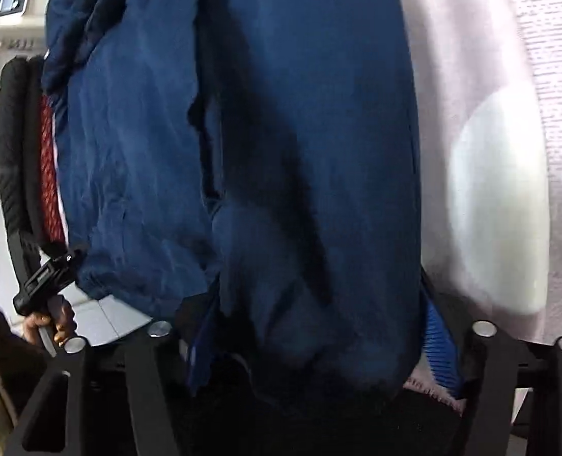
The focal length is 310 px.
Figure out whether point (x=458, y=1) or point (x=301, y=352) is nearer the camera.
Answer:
point (x=458, y=1)
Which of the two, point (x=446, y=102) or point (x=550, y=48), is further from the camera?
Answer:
point (x=446, y=102)
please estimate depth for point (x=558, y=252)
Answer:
7 cm
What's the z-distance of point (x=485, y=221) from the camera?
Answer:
9 cm
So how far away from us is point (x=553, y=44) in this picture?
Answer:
5 cm
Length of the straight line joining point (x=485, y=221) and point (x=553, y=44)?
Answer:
6 cm
